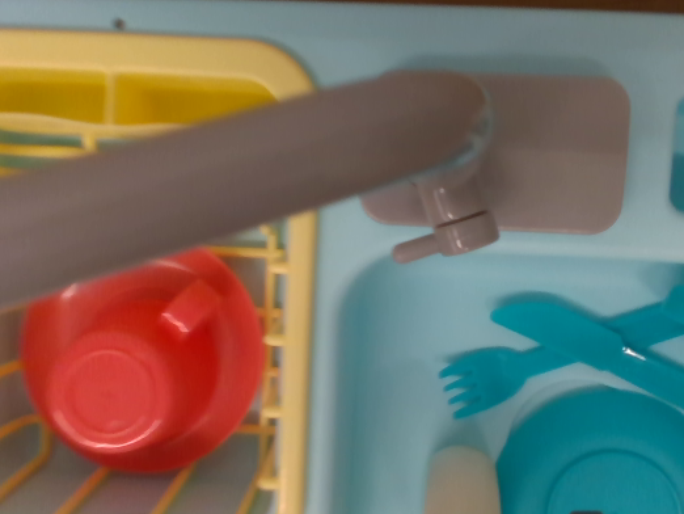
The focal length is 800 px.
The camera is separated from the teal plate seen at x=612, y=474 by 13 in.
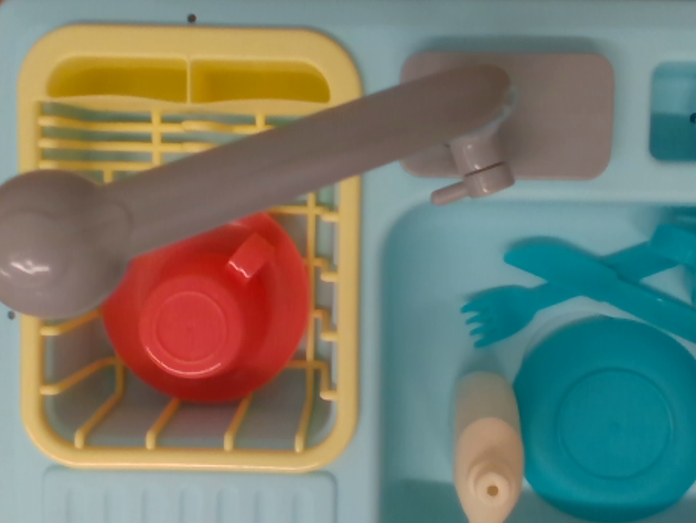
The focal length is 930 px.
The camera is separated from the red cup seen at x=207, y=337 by 16 in.
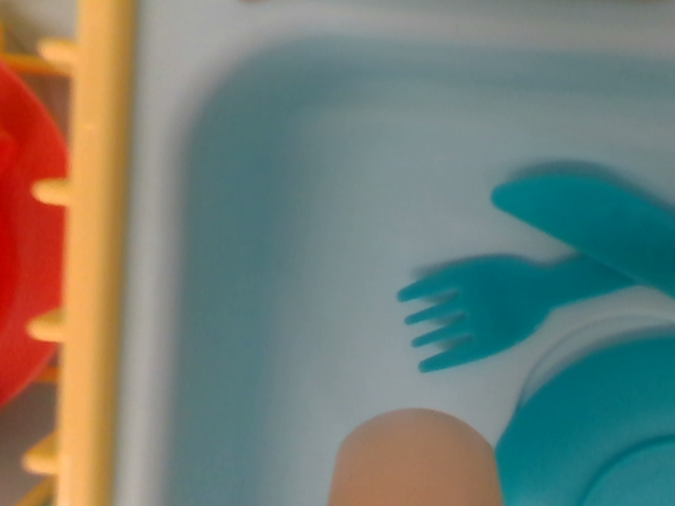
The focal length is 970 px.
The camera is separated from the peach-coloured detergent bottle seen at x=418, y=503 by 6 in.
